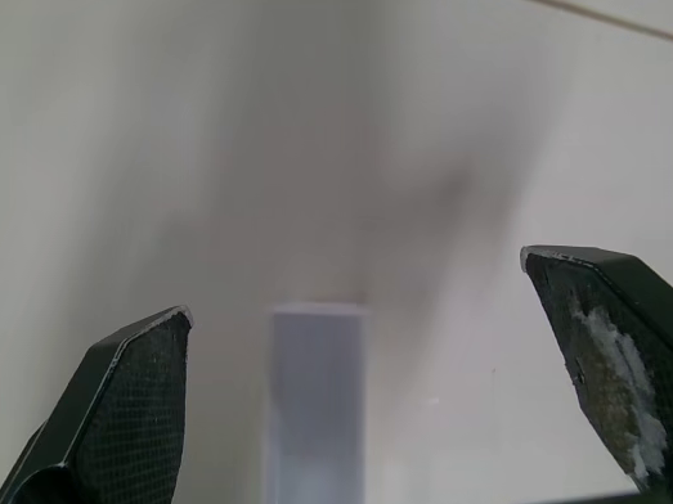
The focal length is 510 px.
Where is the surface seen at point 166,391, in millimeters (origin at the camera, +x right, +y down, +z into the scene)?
(-30, 24, 87)

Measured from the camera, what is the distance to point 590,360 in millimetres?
82

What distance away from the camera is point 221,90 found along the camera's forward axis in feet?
0.498

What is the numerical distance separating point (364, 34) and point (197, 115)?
5.5cm

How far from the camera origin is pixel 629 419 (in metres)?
0.073

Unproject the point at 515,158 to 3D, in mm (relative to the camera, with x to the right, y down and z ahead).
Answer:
(50, -26, 146)

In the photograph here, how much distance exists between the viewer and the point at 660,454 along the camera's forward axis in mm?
67

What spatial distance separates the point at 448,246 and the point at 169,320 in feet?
0.265

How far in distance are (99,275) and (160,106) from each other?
2.12 inches

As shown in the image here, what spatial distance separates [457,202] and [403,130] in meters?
0.026

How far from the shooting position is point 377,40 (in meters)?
0.152

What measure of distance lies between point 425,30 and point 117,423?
13.5cm

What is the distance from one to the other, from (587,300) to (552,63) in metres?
0.098

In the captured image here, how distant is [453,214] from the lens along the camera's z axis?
0.469 feet

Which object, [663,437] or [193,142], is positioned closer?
[663,437]

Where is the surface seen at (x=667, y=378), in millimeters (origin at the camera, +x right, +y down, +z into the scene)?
(41, 16, 64)

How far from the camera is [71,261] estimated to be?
146 millimetres

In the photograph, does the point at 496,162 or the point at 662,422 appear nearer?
the point at 662,422

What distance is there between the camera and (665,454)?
0.066 m

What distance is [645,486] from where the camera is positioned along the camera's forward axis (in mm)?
71
